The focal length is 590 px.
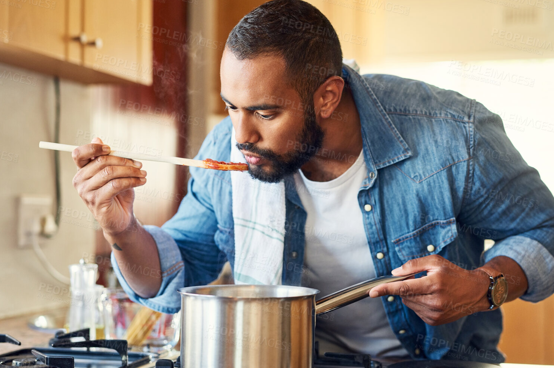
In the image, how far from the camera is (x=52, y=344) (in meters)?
1.08

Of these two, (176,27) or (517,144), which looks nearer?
(176,27)

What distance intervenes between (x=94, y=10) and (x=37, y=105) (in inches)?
12.2

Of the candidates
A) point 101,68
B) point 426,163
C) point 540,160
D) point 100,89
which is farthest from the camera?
point 540,160

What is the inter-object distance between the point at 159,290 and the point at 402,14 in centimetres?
347

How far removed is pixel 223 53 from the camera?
112 cm

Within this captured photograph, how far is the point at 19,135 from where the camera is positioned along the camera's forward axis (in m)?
1.58

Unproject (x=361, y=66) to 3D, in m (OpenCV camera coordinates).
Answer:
(0.42, -0.58, 2.94)

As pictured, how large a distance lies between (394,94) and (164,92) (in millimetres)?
1512

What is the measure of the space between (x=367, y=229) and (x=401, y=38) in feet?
10.7

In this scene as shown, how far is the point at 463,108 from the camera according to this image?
119 centimetres

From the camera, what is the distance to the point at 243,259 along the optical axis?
1.25 m

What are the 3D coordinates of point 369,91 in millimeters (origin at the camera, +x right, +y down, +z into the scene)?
(196, -195, 1247)

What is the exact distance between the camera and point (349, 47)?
9.37ft

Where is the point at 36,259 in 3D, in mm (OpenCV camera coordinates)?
(-668, 209, 1658)

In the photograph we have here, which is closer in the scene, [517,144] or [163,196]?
[163,196]

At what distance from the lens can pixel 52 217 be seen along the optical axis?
5.57 feet

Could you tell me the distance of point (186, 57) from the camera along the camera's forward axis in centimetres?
276

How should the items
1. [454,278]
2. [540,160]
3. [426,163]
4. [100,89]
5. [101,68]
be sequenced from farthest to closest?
[540,160]
[100,89]
[101,68]
[426,163]
[454,278]

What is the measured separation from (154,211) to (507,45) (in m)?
2.71

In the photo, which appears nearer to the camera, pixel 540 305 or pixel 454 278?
pixel 454 278

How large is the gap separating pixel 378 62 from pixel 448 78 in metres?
1.10

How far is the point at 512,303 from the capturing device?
8.87 ft
